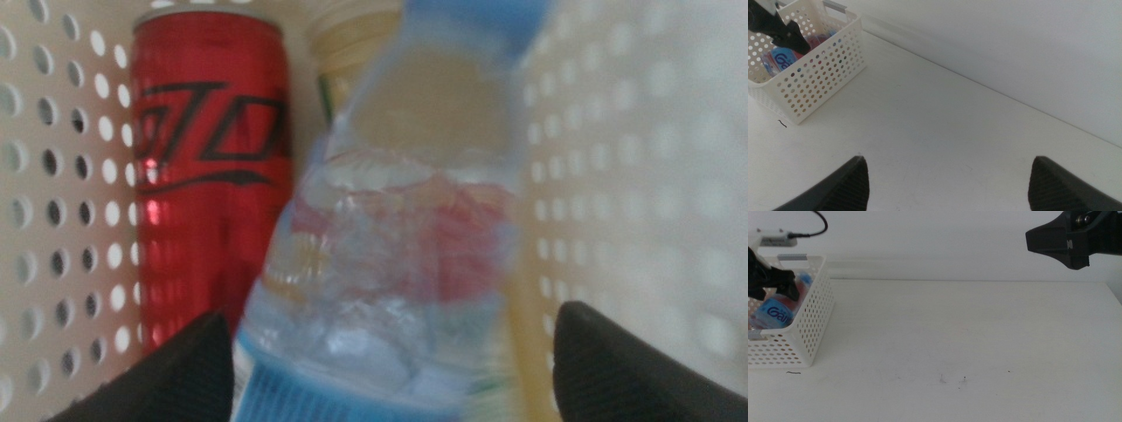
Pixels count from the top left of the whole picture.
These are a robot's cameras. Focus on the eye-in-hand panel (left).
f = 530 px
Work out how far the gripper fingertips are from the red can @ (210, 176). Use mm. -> about 101 millimetres
